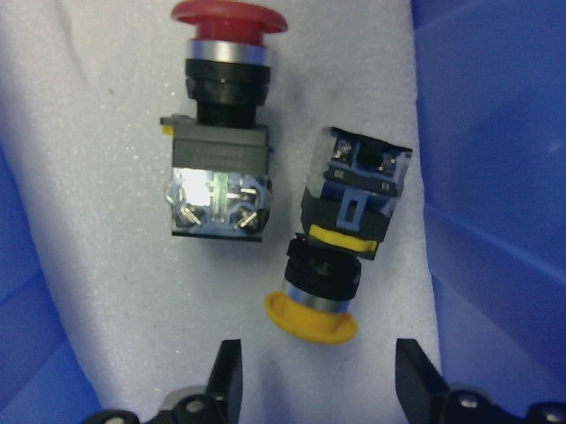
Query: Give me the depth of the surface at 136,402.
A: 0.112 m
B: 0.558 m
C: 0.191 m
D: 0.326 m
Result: C
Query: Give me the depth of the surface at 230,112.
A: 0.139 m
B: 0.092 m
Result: A
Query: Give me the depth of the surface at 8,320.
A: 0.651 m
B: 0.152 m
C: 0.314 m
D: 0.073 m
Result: B
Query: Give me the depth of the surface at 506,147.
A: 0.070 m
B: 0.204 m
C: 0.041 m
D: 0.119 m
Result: D
